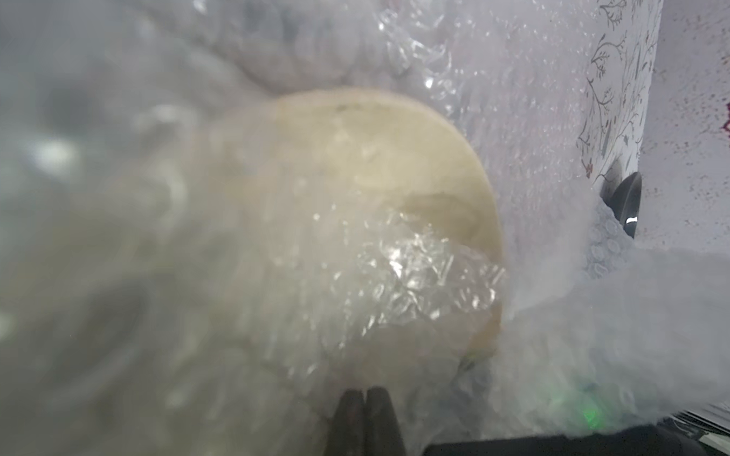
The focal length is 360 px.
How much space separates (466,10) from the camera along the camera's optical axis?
0.10 m

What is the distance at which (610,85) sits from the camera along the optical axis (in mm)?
243

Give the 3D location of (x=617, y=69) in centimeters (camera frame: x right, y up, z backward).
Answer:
(18.5, 10.8, -25.0)

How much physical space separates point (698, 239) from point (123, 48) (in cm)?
70.7

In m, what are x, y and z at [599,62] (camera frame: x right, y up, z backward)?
(0.149, 0.098, -0.216)

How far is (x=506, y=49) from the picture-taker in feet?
0.43

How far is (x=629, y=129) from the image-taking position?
0.33m

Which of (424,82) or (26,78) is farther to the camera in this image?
(424,82)

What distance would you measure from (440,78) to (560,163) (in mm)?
130

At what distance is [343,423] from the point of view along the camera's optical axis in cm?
8.2

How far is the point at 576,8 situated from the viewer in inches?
6.77

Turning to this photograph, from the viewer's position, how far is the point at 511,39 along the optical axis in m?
0.13

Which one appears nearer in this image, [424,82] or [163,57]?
[163,57]

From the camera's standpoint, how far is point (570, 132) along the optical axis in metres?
0.20

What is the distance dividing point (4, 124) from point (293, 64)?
0.04 m
